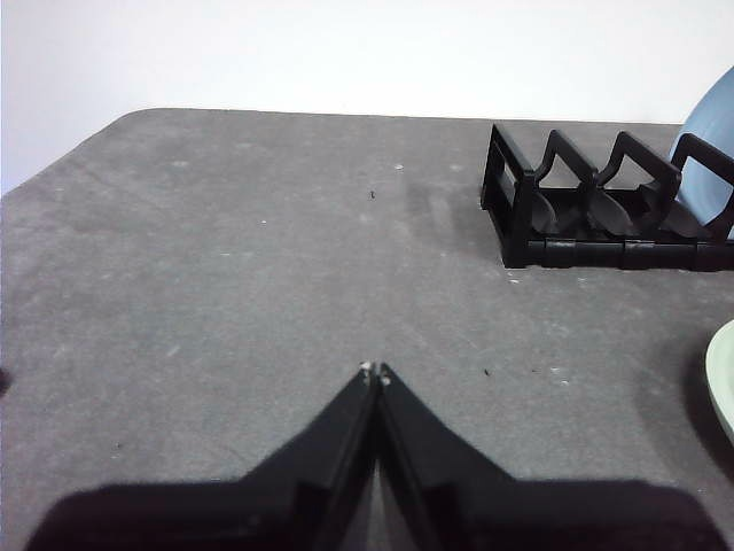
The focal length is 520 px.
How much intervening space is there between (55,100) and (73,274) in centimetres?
48.6

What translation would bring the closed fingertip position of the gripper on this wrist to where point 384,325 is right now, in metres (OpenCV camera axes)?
(0.006, 0.005, 0.208)

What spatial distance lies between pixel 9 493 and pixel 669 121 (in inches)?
33.25

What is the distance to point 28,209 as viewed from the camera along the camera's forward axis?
0.463m

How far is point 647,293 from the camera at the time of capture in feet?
1.252

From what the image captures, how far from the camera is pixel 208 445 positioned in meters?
0.258

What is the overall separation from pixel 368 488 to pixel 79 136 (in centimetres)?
81.0

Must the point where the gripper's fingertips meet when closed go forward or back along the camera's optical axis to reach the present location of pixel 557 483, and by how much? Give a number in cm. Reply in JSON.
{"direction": "back", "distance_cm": 7.5}

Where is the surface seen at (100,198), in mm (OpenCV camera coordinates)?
(-256, -73, 487)

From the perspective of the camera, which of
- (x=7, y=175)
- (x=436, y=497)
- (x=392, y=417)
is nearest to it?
(x=436, y=497)

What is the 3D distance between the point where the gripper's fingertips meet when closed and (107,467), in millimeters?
181

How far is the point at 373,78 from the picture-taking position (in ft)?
2.349

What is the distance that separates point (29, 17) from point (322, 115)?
0.398 meters

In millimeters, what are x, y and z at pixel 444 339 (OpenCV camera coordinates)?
(44, 40, 331)

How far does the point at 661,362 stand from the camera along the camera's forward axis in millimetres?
320

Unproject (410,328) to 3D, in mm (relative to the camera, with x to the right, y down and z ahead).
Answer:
(22, 34, 338)

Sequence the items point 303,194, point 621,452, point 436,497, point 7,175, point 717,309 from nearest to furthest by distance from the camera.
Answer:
point 436,497 → point 621,452 → point 717,309 → point 303,194 → point 7,175

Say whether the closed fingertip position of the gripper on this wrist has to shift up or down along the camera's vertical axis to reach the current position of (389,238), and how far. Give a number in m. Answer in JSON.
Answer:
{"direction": "up", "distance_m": 0.059}

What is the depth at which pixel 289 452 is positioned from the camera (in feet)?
0.288

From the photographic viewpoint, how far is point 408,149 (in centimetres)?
62.1

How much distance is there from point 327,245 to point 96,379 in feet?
0.640

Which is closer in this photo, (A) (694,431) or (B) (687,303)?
(A) (694,431)

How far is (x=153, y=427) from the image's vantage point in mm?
267

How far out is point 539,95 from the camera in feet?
2.396

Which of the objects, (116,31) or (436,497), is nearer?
(436,497)

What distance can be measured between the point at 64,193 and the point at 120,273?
0.171m
